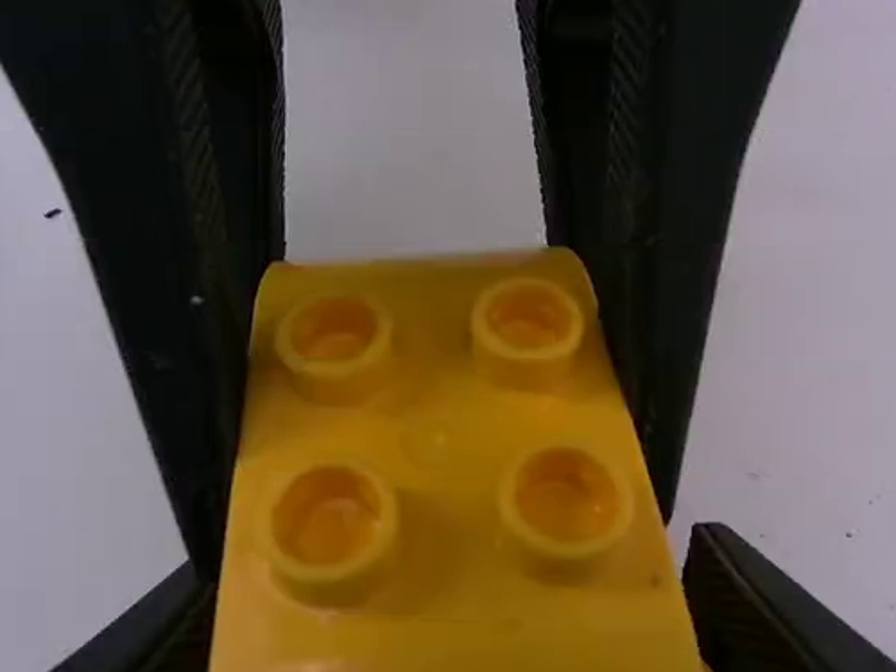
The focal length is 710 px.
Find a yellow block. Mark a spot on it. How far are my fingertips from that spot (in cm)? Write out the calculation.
Where the fingertips would meet: pixel (483, 568), depth ≈ 9.5 cm
Yellow block: pixel (450, 561), depth ≈ 5.5 cm
Forward = object depth - fingertip depth = 5.5 - 9.5 = -4.0 cm
Right of the fingertips ≈ -0.3 cm
Down from the fingertips ≈ -1.5 cm
Straight-line distance = √(forward² + right² + down²) = √((-4.0)² + (-0.3)² + (-1.5)²) = 4.3 cm
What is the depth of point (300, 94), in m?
0.20
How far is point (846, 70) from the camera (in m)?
0.22
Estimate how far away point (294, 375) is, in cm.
6.2
